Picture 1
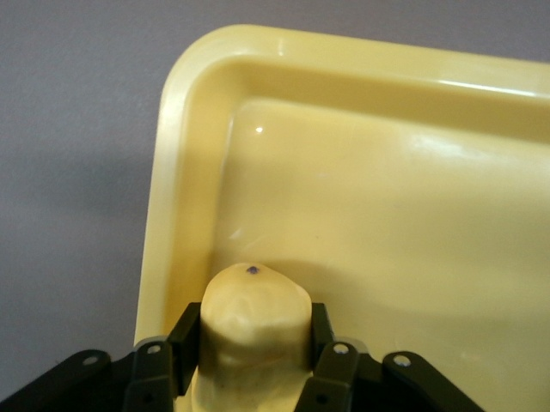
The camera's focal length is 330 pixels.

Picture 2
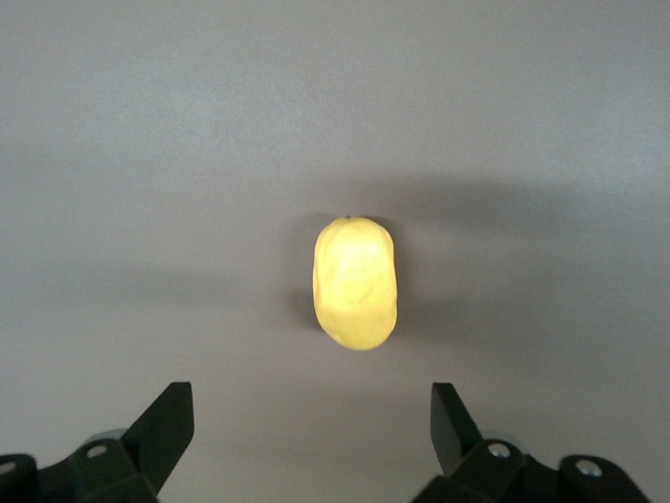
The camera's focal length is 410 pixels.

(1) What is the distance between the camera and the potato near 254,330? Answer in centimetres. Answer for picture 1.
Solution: 12.3 centimetres
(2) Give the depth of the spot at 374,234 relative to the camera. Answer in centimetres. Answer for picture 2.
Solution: 21.7 centimetres
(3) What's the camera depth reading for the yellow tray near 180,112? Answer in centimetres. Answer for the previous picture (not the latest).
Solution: 16.2 centimetres
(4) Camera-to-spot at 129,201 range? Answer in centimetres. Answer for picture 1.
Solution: 19.2 centimetres
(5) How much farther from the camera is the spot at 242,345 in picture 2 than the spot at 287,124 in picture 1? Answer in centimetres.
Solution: 13.4 centimetres
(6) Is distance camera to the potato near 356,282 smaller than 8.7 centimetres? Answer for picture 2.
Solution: no
